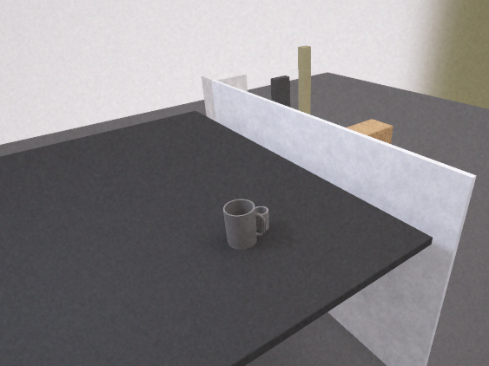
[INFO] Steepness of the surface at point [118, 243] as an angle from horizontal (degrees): 0°
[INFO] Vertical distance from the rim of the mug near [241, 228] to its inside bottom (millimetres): 117 mm
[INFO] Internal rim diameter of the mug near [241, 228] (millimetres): 84 mm
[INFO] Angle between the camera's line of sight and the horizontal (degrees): 29°
